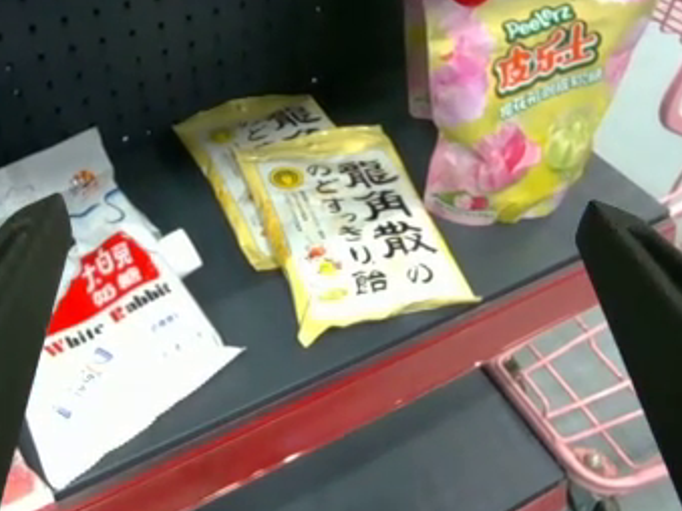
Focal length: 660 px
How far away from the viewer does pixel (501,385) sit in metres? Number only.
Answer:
0.895
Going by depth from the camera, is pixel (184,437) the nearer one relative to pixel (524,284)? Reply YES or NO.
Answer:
YES
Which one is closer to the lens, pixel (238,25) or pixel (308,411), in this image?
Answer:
pixel (308,411)
